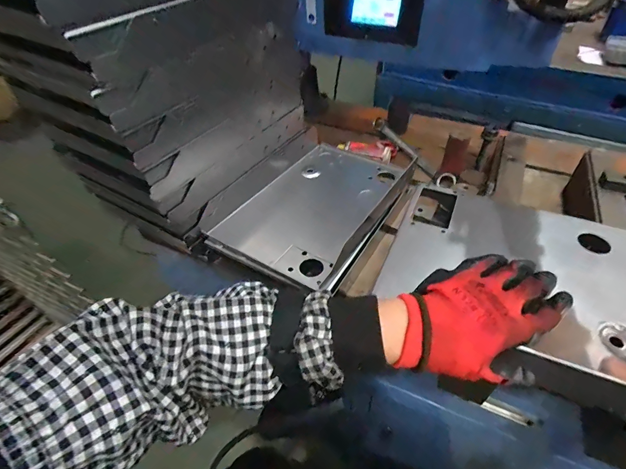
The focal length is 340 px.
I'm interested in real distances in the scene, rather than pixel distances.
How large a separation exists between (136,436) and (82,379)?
2.10 inches

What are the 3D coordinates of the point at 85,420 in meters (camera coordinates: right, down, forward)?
(-0.128, 0.105, 0.203)

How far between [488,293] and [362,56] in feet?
2.87

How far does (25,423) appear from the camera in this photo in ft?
0.62

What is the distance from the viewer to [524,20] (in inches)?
21.96

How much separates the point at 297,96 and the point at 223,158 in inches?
7.39

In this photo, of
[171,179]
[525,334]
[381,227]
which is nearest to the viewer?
[525,334]

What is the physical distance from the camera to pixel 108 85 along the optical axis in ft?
1.07

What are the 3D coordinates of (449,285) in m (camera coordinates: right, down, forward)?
(0.117, 0.044, 0.280)

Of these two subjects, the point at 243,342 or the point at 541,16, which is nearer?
the point at 243,342

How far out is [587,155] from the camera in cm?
55.9

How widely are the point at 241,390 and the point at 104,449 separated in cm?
8.2

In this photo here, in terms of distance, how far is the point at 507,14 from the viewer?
0.56 m

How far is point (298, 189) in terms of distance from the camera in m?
0.59

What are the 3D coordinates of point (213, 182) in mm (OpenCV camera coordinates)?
(-139, -74, 489)

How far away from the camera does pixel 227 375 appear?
24.4 cm

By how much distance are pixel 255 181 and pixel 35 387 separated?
400 mm

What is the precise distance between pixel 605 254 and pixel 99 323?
471 millimetres

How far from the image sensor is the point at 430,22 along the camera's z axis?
61.2 centimetres

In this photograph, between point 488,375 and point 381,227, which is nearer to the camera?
point 488,375

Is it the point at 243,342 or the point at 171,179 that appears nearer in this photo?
the point at 243,342

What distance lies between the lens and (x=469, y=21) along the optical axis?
23.41 inches

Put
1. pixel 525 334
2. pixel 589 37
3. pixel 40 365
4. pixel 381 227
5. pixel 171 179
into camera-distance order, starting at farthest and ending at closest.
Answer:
pixel 589 37 > pixel 381 227 > pixel 171 179 > pixel 525 334 > pixel 40 365
